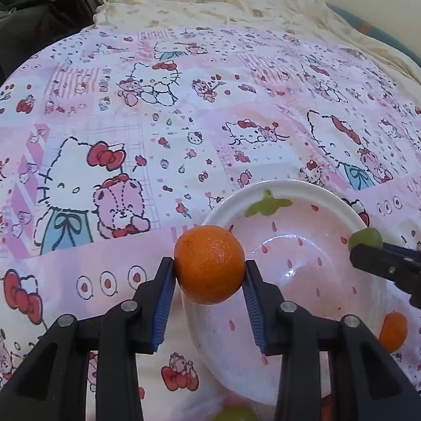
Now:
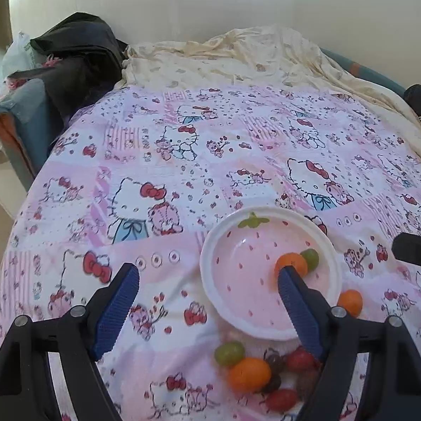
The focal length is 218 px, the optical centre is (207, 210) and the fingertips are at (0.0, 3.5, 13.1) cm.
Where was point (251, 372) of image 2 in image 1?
out of view
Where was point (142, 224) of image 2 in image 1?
[82, 218]
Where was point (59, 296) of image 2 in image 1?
out of view
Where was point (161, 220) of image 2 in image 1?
[114, 209]
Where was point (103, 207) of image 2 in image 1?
[32, 189]
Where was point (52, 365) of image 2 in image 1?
out of view
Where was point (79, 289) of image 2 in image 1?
[7, 330]
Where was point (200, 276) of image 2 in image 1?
[184, 309]
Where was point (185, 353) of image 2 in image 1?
out of view
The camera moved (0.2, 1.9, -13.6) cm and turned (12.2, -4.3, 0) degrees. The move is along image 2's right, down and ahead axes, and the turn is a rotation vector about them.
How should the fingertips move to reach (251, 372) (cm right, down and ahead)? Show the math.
Match in image 1: out of view, so can't triangulate
Estimated depth ≈ 16.5 cm
Right of the camera ≈ 4.3 cm
Down from the camera ≈ 15.8 cm
Offset = (right, down, depth) - fingertips = (4.3, 15.8, 16.5) - (0.0, 3.5, 13.1) = (4.3, 12.3, 3.4) cm
Would the fingertips close on that exact spot? no
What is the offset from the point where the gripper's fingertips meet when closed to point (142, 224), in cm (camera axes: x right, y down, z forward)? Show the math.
Match in image 1: (82, 218)
Lens distortion: too large to triangulate
Estimated depth ≈ 29.1 cm
Right of the camera ≈ -9.0 cm
Down from the camera ≈ 2.0 cm
Offset = (right, down, depth) - fingertips = (-9.0, 2.0, 29.1) - (0.0, 3.5, 13.1) = (-9.0, -1.5, 16.0) cm
Would the fingertips close on that exact spot? no
